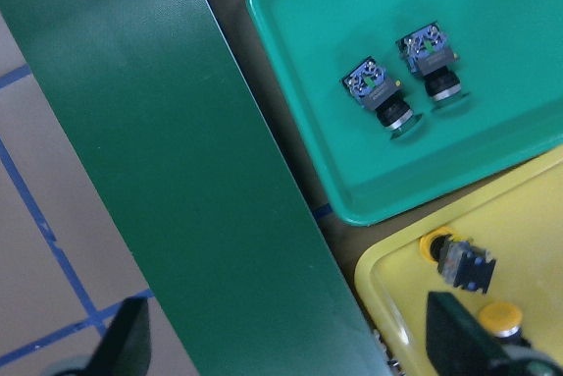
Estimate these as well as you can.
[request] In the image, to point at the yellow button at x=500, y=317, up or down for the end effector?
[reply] Down
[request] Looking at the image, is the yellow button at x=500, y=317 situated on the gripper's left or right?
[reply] Right
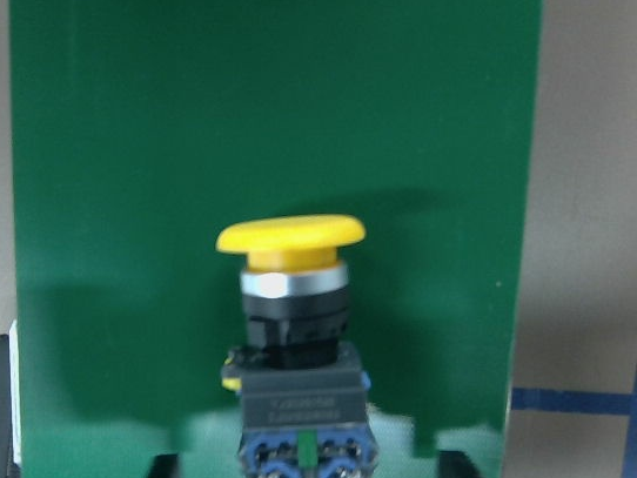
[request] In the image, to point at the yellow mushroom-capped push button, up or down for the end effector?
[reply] Up
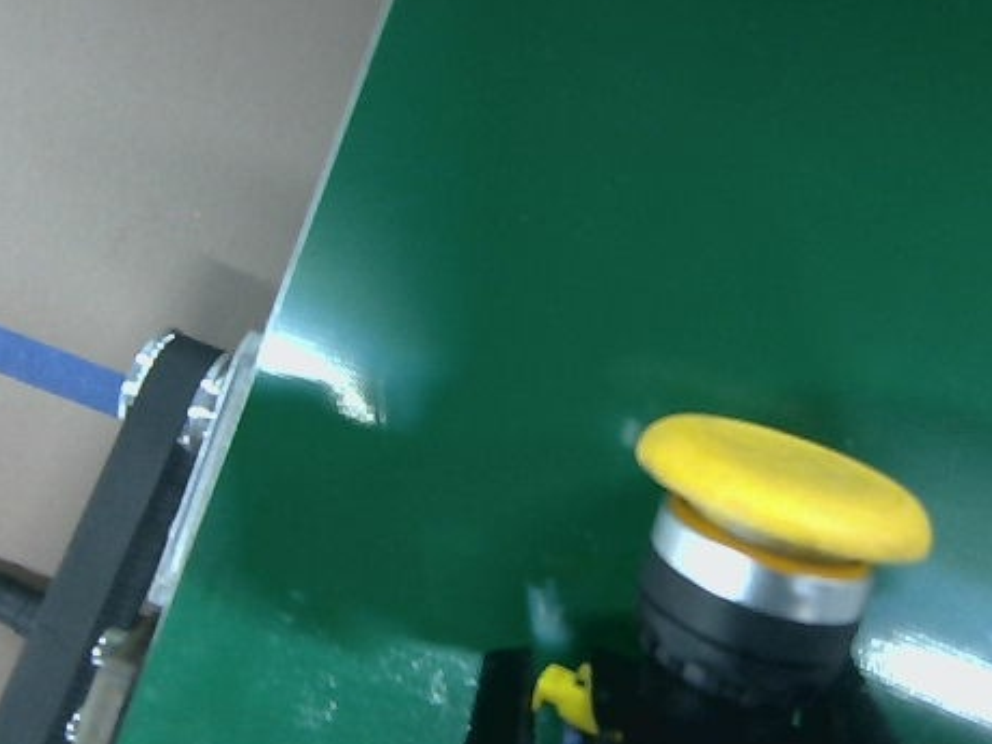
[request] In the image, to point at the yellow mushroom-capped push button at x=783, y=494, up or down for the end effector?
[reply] Up
